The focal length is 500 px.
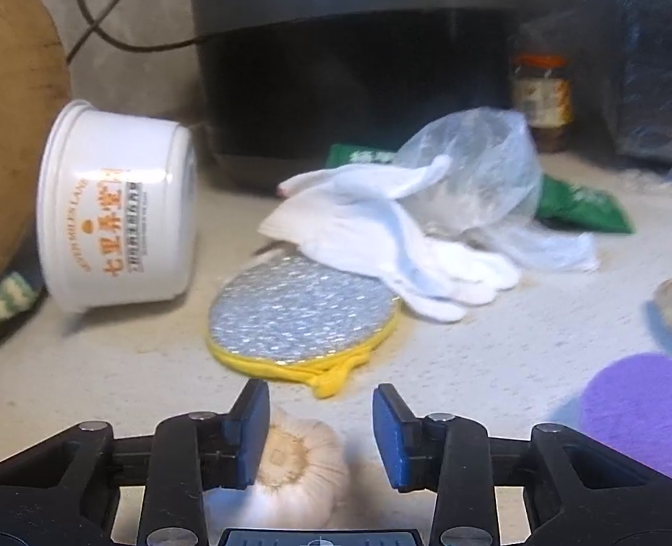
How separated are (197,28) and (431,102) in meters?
0.244

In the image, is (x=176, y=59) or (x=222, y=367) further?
(x=176, y=59)

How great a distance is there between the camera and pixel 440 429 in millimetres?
103

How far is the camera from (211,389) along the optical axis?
0.241m

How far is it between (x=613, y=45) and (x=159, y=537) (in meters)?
0.532

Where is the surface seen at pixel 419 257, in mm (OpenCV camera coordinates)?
(51, -9, 305)

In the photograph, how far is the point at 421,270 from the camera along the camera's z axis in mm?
299

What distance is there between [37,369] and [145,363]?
0.077 meters

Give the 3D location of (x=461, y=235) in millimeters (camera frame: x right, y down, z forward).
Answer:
(86, -26, 333)

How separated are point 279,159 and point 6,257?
0.251 m

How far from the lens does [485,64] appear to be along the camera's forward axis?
0.382 meters

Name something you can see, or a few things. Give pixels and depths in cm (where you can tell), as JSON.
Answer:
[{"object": "garlic bulb", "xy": [297, 467]}, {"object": "countertop", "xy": [450, 341], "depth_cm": 25.8}]

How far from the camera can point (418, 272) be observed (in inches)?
11.75

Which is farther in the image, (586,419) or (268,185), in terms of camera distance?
(268,185)

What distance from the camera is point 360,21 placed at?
0.352 m

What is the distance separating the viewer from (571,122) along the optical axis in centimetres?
52.6

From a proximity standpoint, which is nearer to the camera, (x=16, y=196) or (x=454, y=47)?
(x=16, y=196)

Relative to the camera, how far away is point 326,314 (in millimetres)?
266
